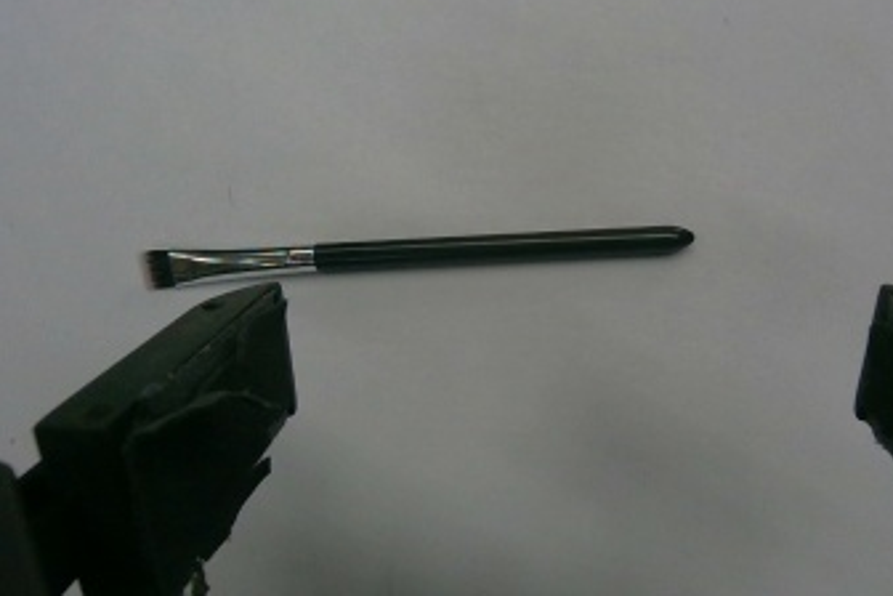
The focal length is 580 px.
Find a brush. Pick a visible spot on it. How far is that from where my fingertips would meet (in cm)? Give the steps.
Where the fingertips would meet: at (562, 309), depth ≈ 11.2 cm
Brush: at (421, 254), depth ≈ 15.9 cm
Forward = object depth - fingertip depth = 15.9 - 11.2 = 4.7 cm
Right of the fingertips ≈ -3.5 cm
Down from the fingertips ≈ -1.3 cm
Total distance = sqrt(forward^2 + right^2 + down^2) = sqrt(4.7^2 + (-3.5)^2 + (-1.3)^2) = 6.0 cm
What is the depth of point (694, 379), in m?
0.154
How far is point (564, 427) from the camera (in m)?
0.150
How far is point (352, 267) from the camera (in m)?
0.160
